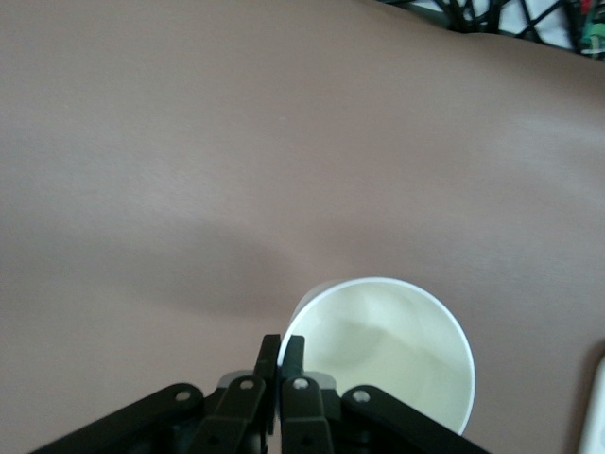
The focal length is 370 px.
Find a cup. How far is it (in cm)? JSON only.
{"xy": [379, 331], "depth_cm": 20.6}
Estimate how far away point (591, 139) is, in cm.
31.3
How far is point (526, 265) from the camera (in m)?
0.315
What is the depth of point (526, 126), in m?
0.310
